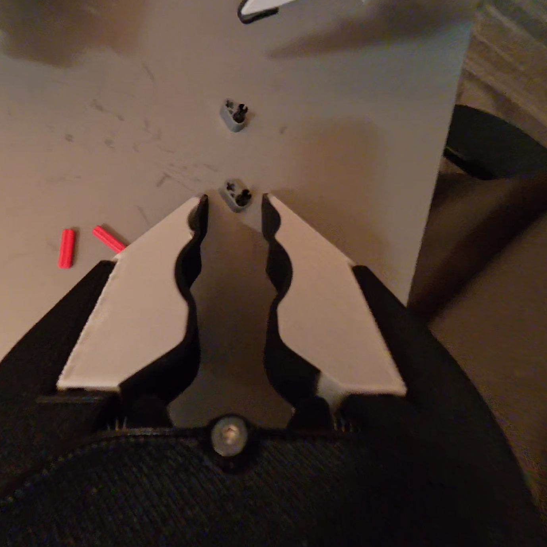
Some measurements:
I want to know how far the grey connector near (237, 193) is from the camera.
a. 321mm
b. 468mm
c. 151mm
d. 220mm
c. 151mm
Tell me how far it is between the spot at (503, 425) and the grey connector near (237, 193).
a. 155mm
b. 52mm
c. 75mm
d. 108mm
a. 155mm
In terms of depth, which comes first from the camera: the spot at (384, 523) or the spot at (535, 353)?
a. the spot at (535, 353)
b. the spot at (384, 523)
b. the spot at (384, 523)
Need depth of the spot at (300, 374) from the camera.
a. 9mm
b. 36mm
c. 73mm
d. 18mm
c. 73mm
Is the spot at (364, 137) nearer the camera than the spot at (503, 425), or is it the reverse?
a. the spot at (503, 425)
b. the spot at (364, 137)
a. the spot at (503, 425)
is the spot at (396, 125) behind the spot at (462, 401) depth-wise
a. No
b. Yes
b. Yes
